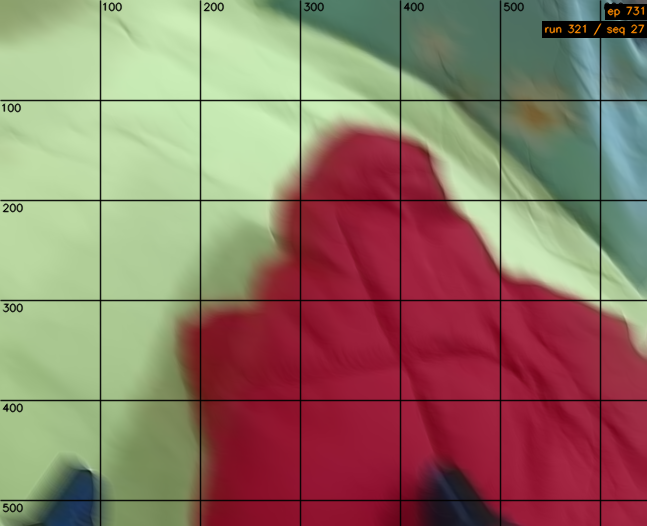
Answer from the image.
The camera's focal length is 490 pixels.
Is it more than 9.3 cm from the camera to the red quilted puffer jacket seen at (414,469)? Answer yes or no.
yes
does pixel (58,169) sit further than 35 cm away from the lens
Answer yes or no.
no
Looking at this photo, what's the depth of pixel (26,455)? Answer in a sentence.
In camera coordinates, pixel (26,455) has a depth of 15.1 cm.
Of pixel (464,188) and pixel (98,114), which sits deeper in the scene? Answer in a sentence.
Comparing pixel (464,188) with pixel (98,114), the object at greater depth is pixel (464,188).
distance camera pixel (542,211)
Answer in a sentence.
The distance from the camera to pixel (542,211) is 62.9 cm.
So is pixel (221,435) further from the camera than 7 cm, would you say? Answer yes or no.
yes
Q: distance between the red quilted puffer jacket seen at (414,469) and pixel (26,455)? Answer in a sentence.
A string stretched from the red quilted puffer jacket seen at (414,469) to pixel (26,455) would measure 14.3 cm.
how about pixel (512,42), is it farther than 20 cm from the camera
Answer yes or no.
yes
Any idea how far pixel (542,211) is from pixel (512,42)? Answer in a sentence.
The actual distance between pixel (542,211) and pixel (512,42) is close to 23.4 cm.
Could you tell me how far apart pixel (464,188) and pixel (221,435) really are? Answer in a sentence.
In the real scene, pixel (464,188) and pixel (221,435) are separated by 48.3 cm, point to point.
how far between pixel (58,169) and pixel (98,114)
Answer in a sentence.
Pixel (58,169) and pixel (98,114) are 6.6 cm apart.
